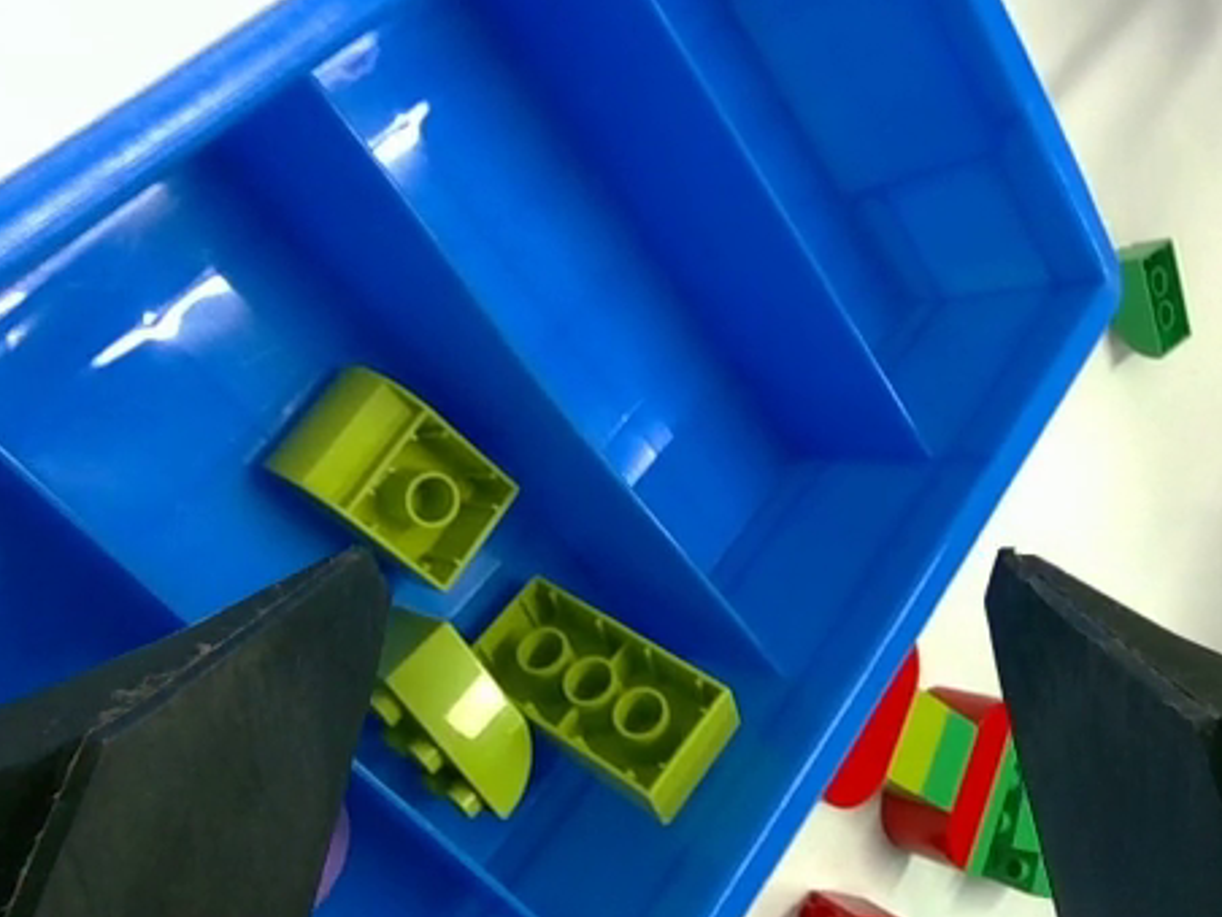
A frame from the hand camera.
Does the green lego at pixel (x=374, y=455) need moving right or left to be centred horizontally in the frame?
right
In the camera view, which way is the blue tray at pixel (x=661, y=152) from the green lego at pixel (x=374, y=455): left or right?
right
in the photo, does the green lego at pixel (x=374, y=455) have to go down or up to get to the blue tray at pixel (x=661, y=152)?
up
Is the green lego at pixel (x=374, y=455) less than 3 inches wide? Yes or no?
yes
